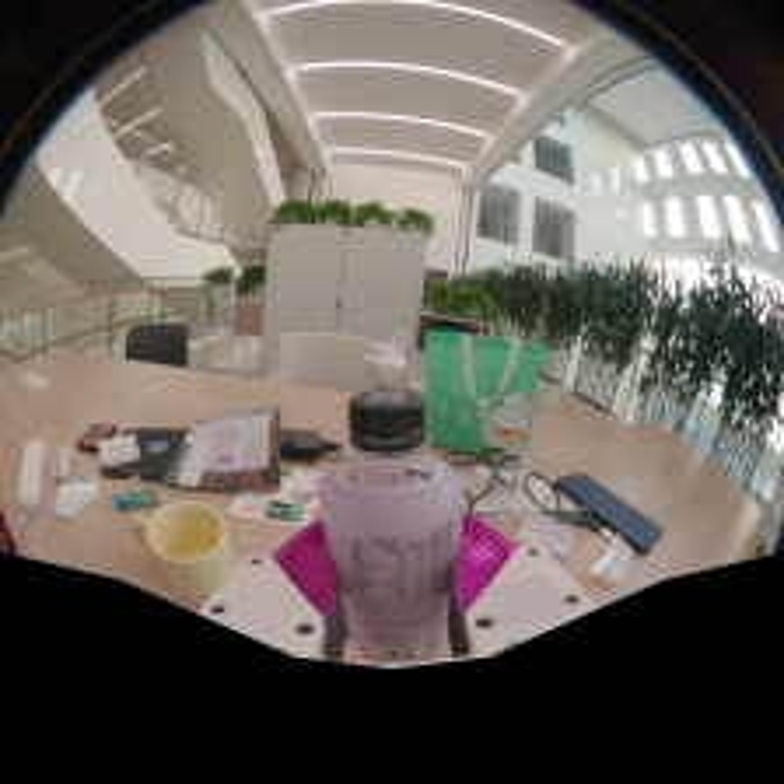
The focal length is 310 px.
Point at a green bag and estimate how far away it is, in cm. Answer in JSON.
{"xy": [481, 393], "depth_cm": 63.1}
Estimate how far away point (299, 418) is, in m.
0.739
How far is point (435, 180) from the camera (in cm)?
646.1
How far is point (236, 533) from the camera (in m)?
0.343
